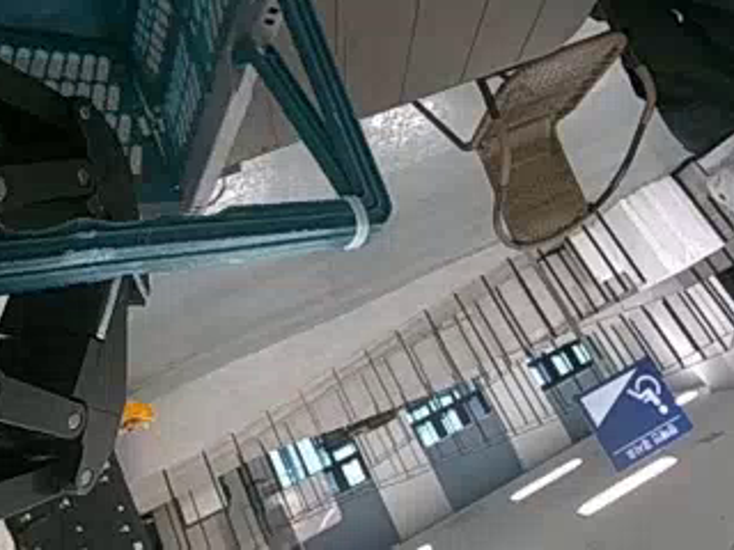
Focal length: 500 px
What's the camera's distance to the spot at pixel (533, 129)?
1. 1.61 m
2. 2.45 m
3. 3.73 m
1
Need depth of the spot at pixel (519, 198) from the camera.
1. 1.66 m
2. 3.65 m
1
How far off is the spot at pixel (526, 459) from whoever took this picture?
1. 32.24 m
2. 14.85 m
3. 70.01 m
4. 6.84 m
4
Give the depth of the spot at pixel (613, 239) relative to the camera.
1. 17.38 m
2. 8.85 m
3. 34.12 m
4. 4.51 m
4
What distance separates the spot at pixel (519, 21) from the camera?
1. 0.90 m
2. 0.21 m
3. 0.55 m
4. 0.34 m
3
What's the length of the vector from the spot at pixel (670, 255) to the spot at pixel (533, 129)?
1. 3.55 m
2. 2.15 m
1
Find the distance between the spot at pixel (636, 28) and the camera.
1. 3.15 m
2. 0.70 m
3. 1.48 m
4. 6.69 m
3
